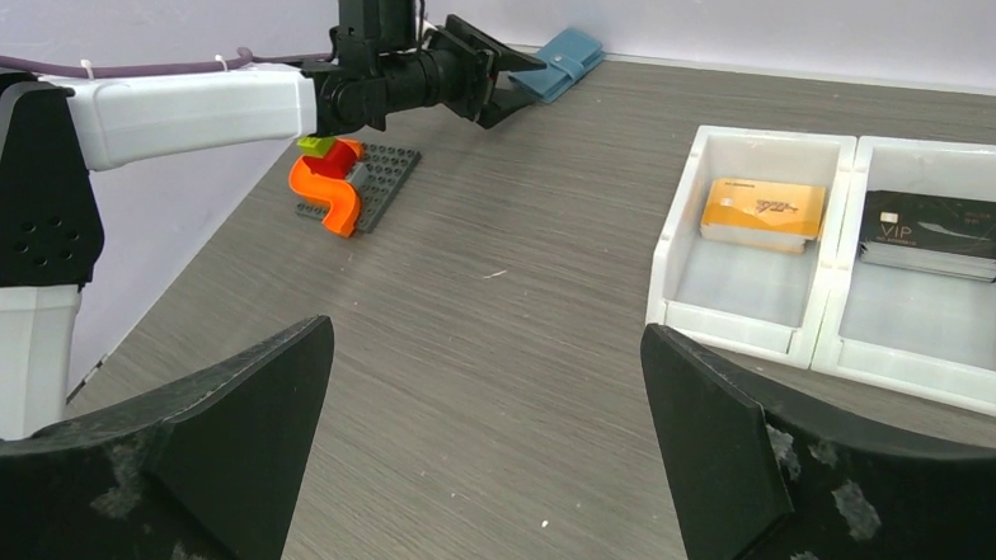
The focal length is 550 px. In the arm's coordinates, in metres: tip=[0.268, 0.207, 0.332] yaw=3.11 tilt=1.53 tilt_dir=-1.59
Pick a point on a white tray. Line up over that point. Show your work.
White tray: at (737, 295)
Where the gripper would land: (629, 549)
Gap right in the picture ~ 0.118 m
Gap up in the picture ~ 0.187 m
Picture right, in the arm's axes = (cos(yaw), sin(yaw)) = (cos(3.11), sin(3.11)) = (-1.000, 0.032)
Picture up, in the arm's axes = (-sin(yaw), cos(yaw)) = (-0.032, -1.000)
Move = gap right * picture right + gap up * picture up = 0.118 * (-1.000, 0.032) + 0.187 * (-0.032, -1.000) = (-0.124, -0.183) m
New position = tip + move = (0.268, 0.207) + (-0.124, -0.183) = (0.144, 0.024) m
Distance to move = sqrt((-0.124)**2 + (-0.183)**2) = 0.221 m
Lined up to begin with (within 0.02 m)? 0.221 >= 0.02, so no
